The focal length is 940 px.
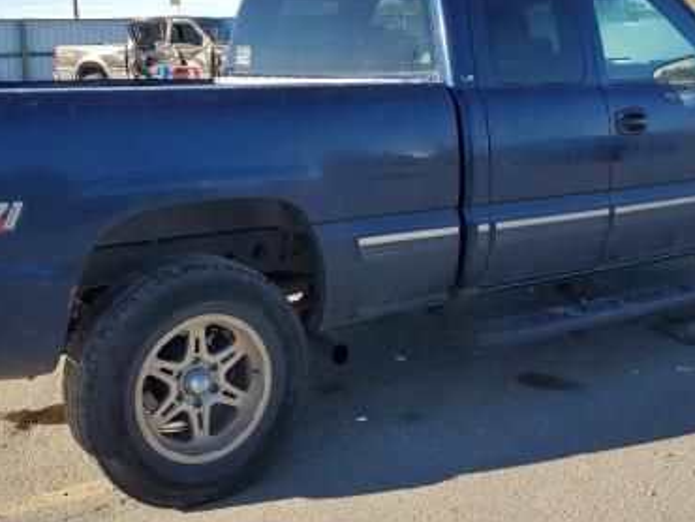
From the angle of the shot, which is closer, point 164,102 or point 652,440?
point 164,102

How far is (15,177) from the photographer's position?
2837mm

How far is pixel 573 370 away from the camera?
469cm

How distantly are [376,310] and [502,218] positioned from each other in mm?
681

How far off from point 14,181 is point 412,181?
1.55m

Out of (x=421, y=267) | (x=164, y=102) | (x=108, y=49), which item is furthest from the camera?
(x=108, y=49)

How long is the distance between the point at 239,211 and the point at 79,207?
2.39ft

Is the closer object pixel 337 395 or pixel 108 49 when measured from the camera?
pixel 337 395

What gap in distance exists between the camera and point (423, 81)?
3947 millimetres

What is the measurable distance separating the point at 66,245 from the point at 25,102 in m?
0.47

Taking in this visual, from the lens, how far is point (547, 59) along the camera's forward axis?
422 cm

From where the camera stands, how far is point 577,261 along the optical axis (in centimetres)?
441

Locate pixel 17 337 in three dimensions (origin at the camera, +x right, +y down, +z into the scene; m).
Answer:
(-1.05, 0.24, 2.98)

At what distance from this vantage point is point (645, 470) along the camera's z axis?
365 centimetres

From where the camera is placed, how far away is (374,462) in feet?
12.0

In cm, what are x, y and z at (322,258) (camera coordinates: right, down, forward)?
(-10, -1, 357)

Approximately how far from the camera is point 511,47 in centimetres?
409

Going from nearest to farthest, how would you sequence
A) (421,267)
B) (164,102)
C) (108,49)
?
(164,102) < (421,267) < (108,49)

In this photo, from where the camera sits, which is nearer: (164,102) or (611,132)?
(164,102)

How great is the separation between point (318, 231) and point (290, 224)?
5.2 inches

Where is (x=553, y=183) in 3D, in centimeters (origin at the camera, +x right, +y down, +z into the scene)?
(90, -34, 415)

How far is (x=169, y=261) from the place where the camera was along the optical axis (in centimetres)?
327

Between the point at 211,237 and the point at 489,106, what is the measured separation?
127cm
